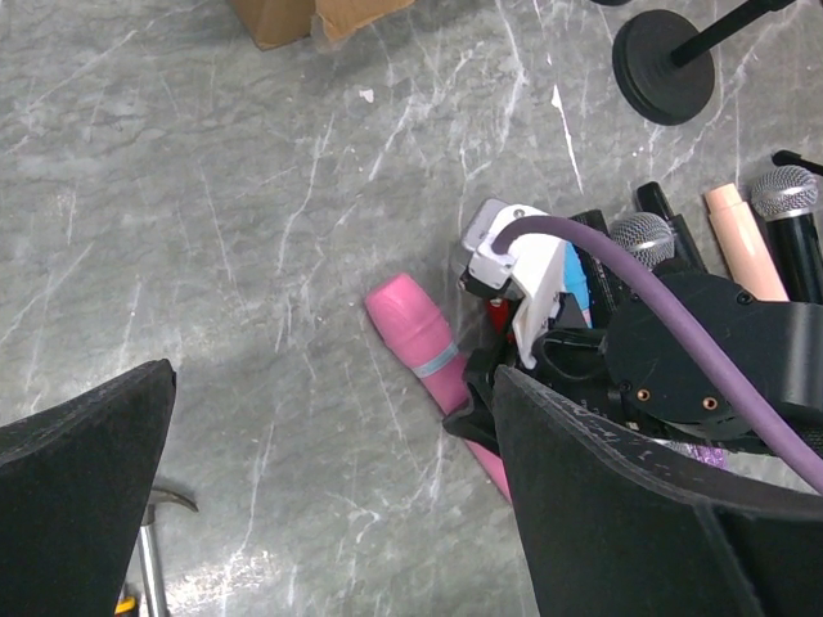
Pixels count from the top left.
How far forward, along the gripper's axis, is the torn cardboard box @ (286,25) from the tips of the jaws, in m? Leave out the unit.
0.325
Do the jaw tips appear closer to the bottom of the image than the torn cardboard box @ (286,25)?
Yep.
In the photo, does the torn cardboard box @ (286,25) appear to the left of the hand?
Yep.
